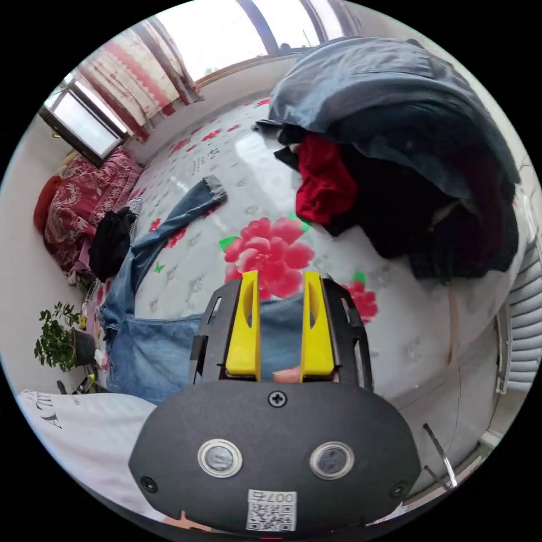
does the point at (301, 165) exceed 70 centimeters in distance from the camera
No
